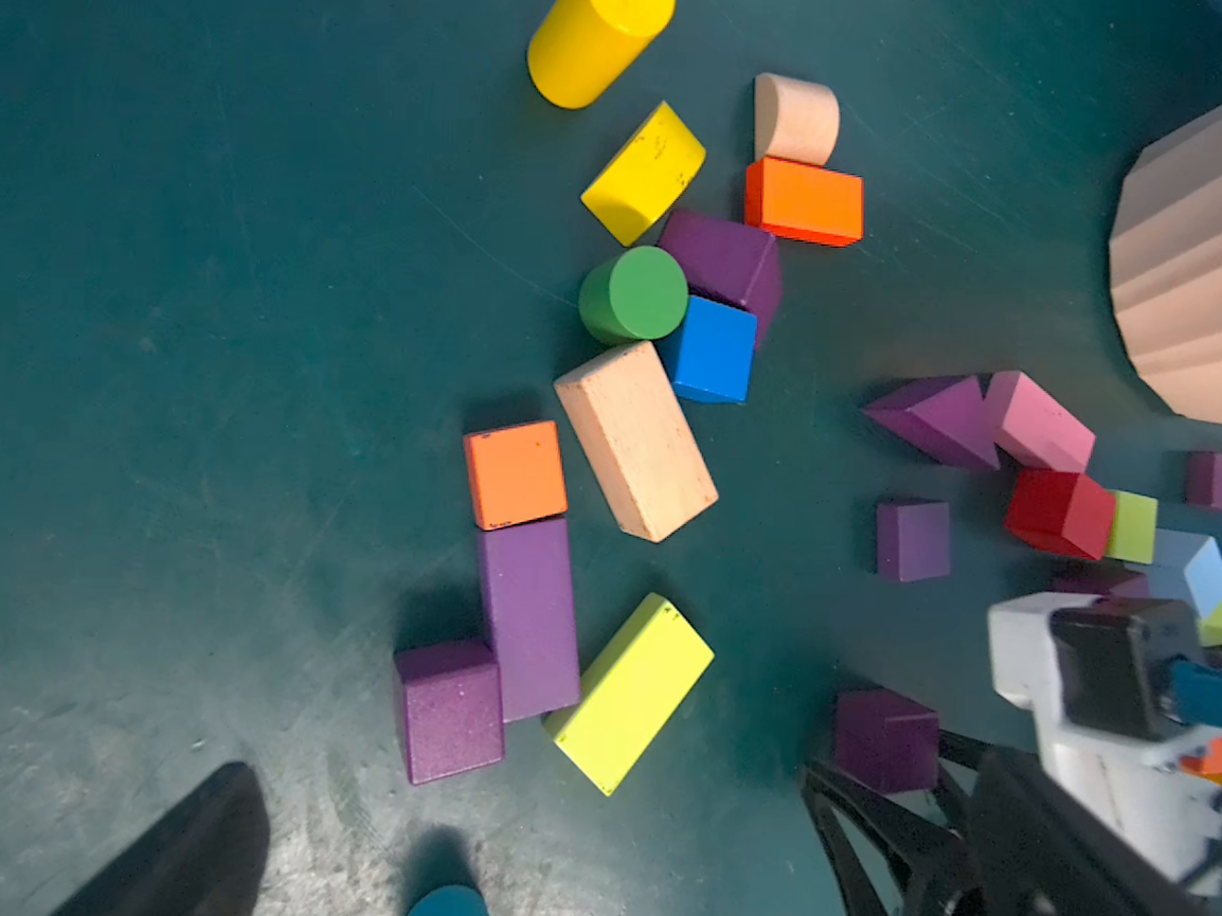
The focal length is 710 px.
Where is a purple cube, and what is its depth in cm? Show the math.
Location: (447, 678)
Endpoints: (398, 718), (500, 705)
Size in pixels = √((500 − 398)² + (718 − 705)²) = 103 px
Actual size ≈ 3.0 cm
Depth = focal length × actual size / size in pixels = 710 × 3.0 / 103 = 20.7 cm
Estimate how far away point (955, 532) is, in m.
0.332
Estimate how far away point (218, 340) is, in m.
0.218
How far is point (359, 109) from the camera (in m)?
0.235
